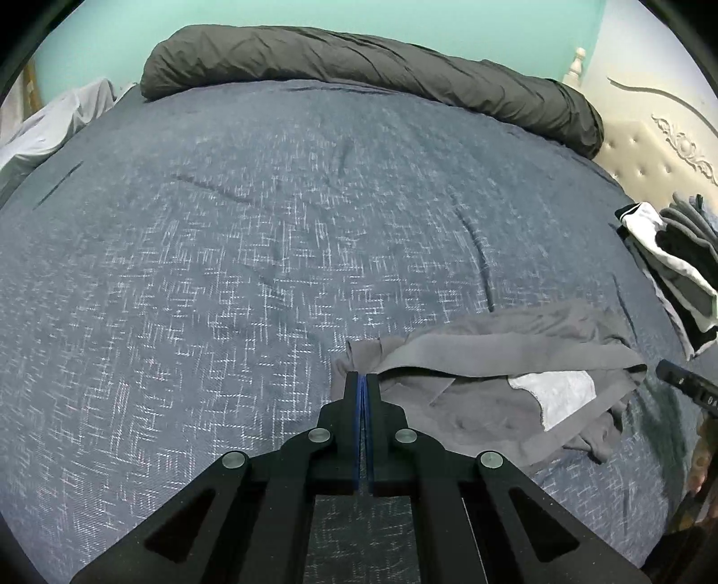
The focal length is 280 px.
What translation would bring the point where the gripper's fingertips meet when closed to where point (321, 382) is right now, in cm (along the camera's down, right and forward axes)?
(1.3, -2.3, 3.1)

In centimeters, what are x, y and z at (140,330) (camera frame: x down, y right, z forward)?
(1.8, -15.5, 14.8)

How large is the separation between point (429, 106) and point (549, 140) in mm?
561

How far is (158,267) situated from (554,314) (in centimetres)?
35.5

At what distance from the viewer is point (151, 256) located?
0.595 ft

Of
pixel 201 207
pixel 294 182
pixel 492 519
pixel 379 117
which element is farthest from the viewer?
pixel 379 117

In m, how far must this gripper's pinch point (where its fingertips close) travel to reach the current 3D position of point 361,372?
0.035

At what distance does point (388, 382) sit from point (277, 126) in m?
0.418

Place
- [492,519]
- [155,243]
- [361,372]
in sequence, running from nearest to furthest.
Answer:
[492,519] < [361,372] < [155,243]

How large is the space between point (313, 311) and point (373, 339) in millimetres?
46

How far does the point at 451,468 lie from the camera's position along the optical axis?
2.43 inches

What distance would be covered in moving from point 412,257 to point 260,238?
130 mm

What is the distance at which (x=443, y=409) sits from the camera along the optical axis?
0.157 metres

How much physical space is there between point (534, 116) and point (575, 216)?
0.630m

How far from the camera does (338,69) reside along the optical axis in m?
0.582

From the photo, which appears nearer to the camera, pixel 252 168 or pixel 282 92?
pixel 252 168

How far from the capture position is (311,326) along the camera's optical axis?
18.2 cm

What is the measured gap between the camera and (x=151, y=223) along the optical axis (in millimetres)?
201

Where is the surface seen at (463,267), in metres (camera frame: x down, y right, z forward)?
(-0.034, 0.095, 0.239)

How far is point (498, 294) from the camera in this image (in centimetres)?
22.8

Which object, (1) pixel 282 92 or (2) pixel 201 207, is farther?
(1) pixel 282 92

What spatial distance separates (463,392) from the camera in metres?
0.165

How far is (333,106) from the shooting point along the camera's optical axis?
467 millimetres

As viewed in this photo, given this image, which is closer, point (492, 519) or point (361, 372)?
point (492, 519)

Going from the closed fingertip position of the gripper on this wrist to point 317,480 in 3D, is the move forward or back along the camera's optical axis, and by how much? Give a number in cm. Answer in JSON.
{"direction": "back", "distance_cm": 6.6}

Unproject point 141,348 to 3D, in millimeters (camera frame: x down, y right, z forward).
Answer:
(30, -149, 142)

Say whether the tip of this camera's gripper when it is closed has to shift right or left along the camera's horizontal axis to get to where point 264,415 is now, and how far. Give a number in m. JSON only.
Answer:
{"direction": "left", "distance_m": 0.054}
